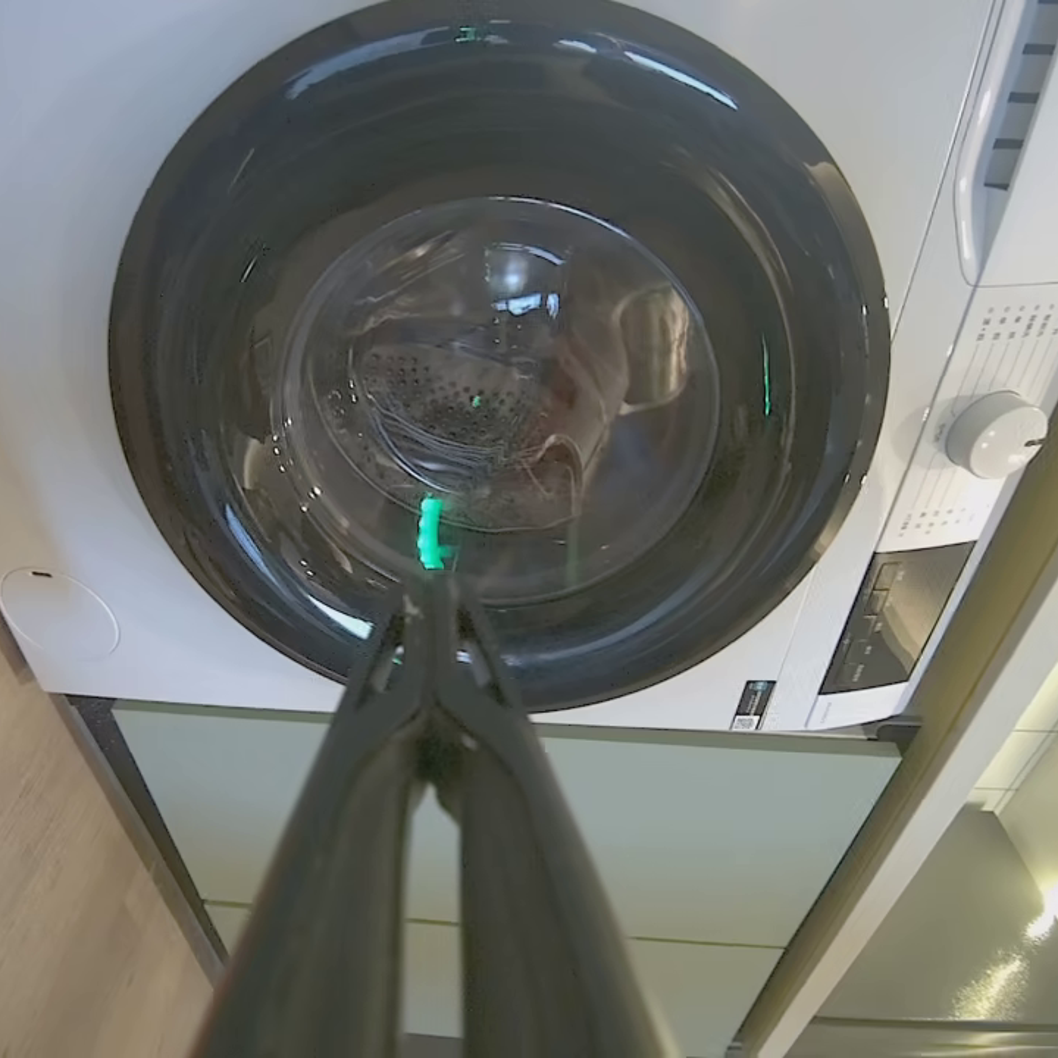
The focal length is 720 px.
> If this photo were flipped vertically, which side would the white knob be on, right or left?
right
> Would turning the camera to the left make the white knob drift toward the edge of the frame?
yes
